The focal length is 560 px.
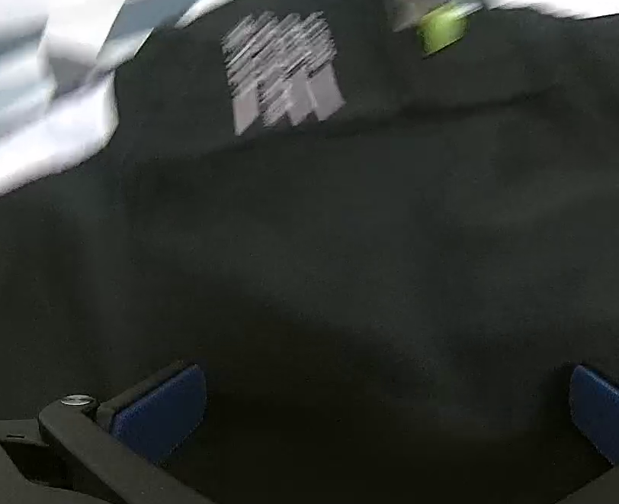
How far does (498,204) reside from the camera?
6.85 inches

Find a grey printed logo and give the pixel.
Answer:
[281, 72]

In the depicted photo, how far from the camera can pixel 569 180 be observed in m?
0.174

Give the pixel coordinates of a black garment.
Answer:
(491, 194)

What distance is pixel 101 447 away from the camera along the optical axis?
7.9 centimetres

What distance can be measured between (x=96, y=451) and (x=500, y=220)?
0.442 ft

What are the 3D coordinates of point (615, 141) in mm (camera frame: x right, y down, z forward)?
(108, -39, 180)

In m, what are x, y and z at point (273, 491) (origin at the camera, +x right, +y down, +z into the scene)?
(-0.010, 0.057, 0.128)

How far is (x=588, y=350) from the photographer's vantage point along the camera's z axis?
0.135 meters

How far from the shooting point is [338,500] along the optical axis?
0.124 m

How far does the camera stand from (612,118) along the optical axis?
0.614 ft

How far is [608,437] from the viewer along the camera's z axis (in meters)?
0.099

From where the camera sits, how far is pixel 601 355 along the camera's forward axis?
5.25 inches
